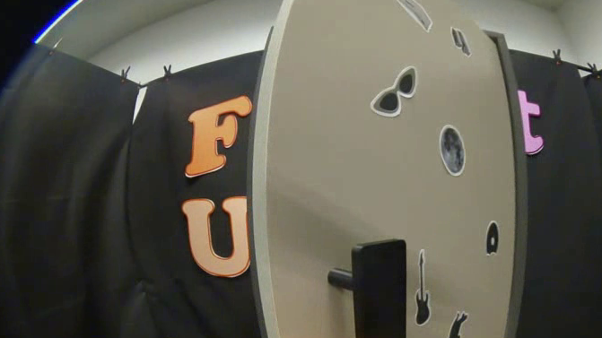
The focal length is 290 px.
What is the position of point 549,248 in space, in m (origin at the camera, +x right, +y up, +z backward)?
(0.803, -0.258, -0.674)

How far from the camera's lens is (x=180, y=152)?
98.8cm

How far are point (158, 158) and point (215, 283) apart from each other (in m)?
0.555

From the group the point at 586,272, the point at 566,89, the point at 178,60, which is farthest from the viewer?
the point at 178,60

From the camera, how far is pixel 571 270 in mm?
616

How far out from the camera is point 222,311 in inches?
33.00

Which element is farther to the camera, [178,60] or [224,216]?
[178,60]

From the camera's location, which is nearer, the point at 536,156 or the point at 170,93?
the point at 536,156

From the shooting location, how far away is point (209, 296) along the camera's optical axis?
86.0cm

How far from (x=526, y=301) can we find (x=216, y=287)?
104.5 centimetres

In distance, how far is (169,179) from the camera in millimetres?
980

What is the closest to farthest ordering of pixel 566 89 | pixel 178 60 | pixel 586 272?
1. pixel 586 272
2. pixel 566 89
3. pixel 178 60

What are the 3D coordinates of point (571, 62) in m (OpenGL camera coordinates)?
(1.099, 0.688, -0.838)

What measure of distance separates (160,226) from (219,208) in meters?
0.275

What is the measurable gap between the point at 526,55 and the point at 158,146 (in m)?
1.459

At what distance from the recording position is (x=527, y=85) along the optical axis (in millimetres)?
840

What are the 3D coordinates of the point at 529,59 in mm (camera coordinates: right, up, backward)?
(827, 590, -852)

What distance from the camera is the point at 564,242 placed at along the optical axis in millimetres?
655

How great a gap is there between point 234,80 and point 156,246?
2.299 ft

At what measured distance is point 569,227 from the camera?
66.2cm

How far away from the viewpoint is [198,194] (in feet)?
3.038

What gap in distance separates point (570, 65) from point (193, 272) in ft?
5.597

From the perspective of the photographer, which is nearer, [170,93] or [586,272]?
[586,272]
